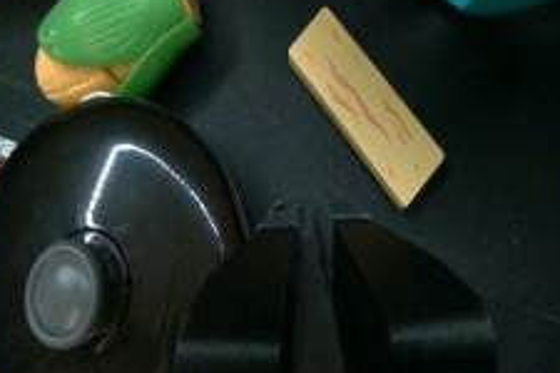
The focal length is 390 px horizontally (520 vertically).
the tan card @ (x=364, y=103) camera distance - 16.9 cm
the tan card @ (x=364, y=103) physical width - 2.6 cm
